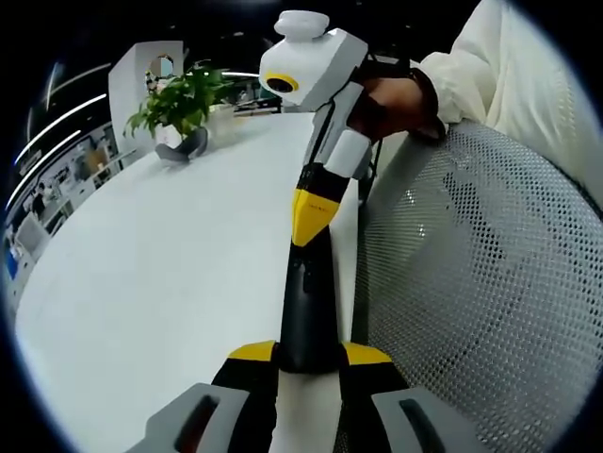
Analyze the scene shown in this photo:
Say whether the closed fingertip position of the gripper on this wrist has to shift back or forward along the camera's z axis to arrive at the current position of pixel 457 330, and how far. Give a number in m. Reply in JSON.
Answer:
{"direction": "back", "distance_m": 0.032}

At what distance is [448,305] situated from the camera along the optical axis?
0.11m

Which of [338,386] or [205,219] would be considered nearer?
[338,386]

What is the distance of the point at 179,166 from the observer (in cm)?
43.4

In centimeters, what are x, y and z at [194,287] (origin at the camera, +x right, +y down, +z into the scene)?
(-10.8, 4.2, 15.8)

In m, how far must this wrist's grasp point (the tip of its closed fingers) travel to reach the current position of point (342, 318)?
0.03

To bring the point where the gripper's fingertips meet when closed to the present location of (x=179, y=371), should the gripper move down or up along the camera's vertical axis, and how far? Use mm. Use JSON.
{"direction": "down", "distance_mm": 45}

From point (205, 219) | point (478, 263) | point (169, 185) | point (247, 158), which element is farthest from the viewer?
point (247, 158)

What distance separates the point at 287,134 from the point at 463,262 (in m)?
0.64

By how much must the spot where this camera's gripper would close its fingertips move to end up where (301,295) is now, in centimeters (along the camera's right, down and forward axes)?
(-0.5, -1.3, 1.1)

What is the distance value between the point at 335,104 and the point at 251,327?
0.584 ft

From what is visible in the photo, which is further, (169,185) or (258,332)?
(169,185)

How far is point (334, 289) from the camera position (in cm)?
14.9

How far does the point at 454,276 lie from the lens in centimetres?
11.1

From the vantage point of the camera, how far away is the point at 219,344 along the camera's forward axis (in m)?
0.12

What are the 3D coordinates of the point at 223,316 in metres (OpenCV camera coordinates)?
(-0.069, 0.059, 0.138)

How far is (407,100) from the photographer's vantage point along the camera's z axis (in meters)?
0.12

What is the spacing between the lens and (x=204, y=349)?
0.381 feet

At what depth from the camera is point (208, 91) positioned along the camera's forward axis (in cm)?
41.3

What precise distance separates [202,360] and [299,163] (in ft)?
1.17

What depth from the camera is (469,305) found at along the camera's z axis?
0.09m

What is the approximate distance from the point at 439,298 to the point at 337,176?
112mm

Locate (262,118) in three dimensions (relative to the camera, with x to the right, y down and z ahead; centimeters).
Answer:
(-30.2, -75.7, 102.9)

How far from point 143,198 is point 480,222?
1.748 ft

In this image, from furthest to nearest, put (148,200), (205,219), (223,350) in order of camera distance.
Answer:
1. (148,200)
2. (205,219)
3. (223,350)

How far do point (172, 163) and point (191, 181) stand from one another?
20.1 centimetres

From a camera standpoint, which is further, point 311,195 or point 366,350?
point 311,195
